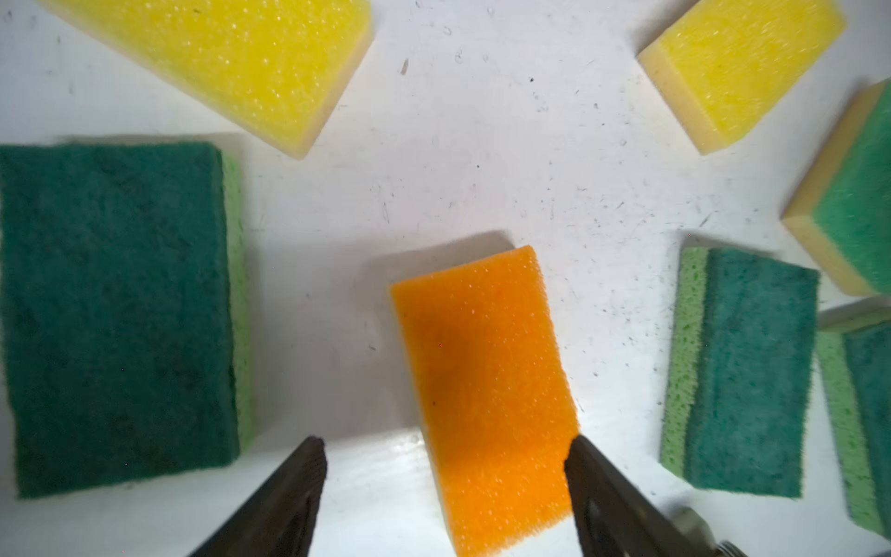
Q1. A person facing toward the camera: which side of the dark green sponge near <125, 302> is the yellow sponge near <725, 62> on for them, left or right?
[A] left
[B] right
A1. A

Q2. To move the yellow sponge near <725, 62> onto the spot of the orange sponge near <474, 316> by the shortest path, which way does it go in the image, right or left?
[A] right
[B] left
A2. B

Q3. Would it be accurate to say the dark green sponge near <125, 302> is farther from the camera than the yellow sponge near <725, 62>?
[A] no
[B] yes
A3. A

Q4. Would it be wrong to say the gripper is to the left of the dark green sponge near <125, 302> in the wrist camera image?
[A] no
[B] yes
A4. B

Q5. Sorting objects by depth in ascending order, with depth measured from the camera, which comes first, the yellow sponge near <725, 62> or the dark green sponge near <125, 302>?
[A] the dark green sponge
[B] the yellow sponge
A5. A

